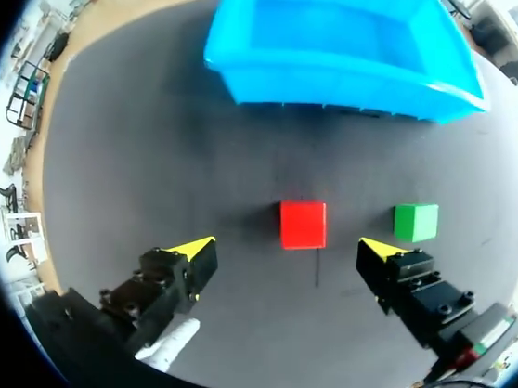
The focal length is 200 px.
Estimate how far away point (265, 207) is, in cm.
14.6
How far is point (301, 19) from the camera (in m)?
0.160
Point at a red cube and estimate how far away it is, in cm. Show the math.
Pixel: (304, 225)
Endpoints: (279, 225), (327, 225)
Size in the image = 327 - 279 = 48 px
Real size ≈ 3.0 cm
Distance from the camera = focal length × real size / size in the image = 200 × 3.0 / 48 = 12.5 cm
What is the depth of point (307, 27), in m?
0.160
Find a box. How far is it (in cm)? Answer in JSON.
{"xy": [343, 92], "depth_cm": 12.6}
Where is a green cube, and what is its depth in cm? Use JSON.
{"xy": [417, 223], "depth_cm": 12.4}
